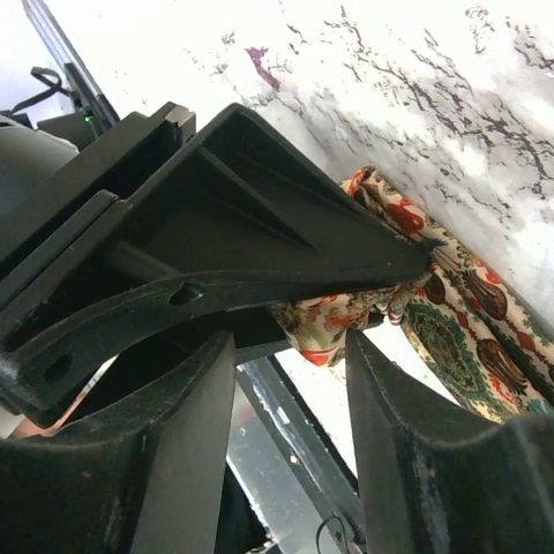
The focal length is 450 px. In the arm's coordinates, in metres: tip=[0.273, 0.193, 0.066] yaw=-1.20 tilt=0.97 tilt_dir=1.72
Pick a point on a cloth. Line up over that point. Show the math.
Cloth: pixel (478, 339)
Spot straight below the gripper: (313, 326)
Offset right in the image ≈ 0.040 m
Offset up in the image ≈ 0.005 m, ignoring height (the point only appears below the landing spot because of the viewpoint)
Image right, in the arm's axes = (cos(yaw), sin(yaw)) = (cos(-1.20), sin(-1.20)) = (0.362, -0.932)
Image up, in the arm's axes = (-sin(yaw), cos(yaw)) = (0.932, 0.362)
Move = offset right × image right + offset up × image up = 0.040 × (0.362, -0.932) + 0.005 × (0.932, 0.362) = (0.019, -0.035) m
New position = tip + move = (0.273, 0.193) + (0.019, -0.035) = (0.292, 0.158) m
Distance to move = √(0.019² + (-0.035)²) = 0.040 m
Lined up before the move (within 0.02 m)? 0.040 ≥ 0.02, so no
